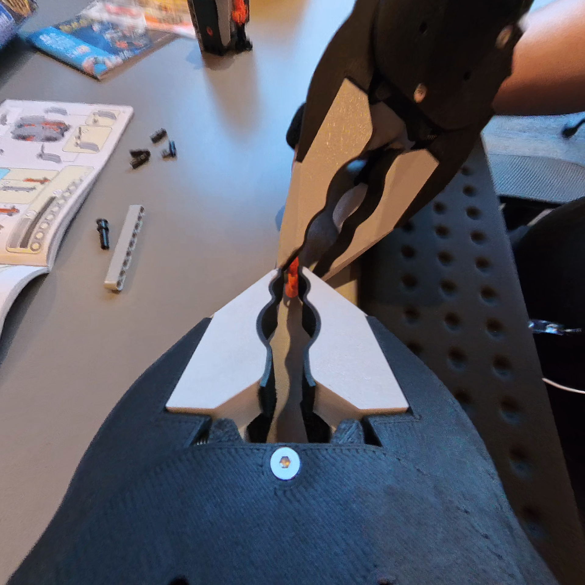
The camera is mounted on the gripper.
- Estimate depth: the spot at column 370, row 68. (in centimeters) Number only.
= 11
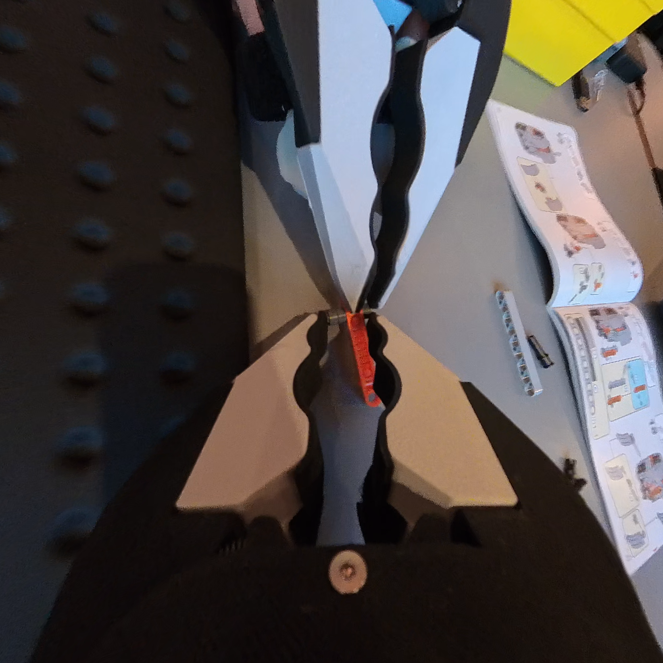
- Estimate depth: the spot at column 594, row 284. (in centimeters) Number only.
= 24
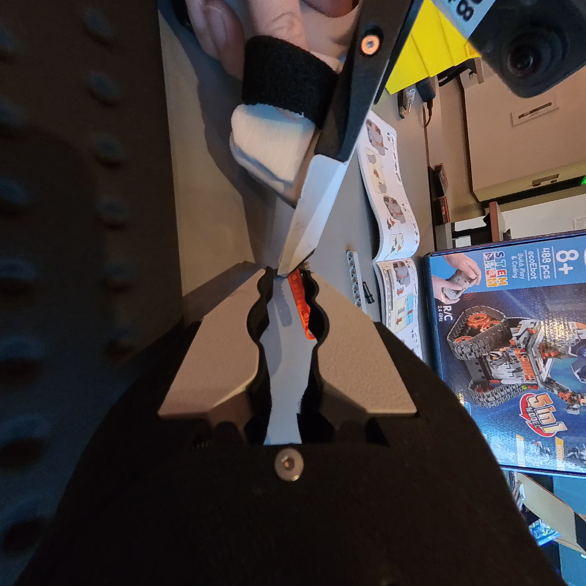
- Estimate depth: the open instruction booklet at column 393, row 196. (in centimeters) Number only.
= 31
